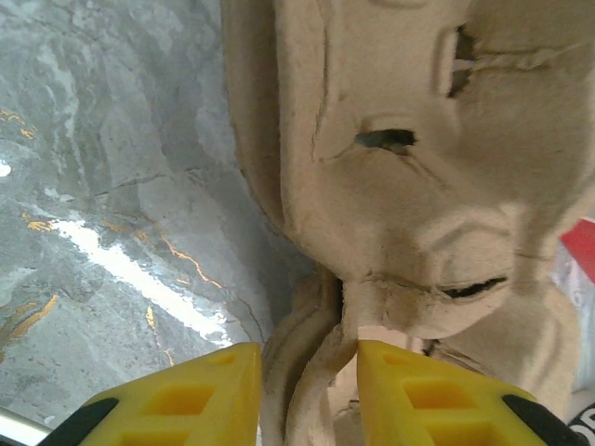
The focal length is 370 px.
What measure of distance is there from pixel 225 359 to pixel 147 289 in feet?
0.208

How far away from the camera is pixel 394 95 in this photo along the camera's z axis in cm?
10.5

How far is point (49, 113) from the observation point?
0.102 metres

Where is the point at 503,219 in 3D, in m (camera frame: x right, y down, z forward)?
(0.051, -0.001, 0.091)

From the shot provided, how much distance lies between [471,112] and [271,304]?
100mm

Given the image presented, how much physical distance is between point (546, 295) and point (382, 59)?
0.082 meters

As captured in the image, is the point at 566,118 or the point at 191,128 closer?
the point at 566,118

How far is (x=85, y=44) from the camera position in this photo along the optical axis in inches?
3.92

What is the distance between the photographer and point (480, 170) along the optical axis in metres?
0.101

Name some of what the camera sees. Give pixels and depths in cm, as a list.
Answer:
- brown cardboard cup carrier [409, 186]: 9.1 cm

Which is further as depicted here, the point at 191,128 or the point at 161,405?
the point at 191,128

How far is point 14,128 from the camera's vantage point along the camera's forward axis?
0.330 feet

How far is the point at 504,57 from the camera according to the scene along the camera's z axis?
0.315 feet

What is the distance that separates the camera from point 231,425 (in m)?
0.062

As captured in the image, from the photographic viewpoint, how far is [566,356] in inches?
4.29

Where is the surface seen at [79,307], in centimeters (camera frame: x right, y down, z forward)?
(-7.6, 2.9, 12.4)

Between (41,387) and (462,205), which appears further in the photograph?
(41,387)
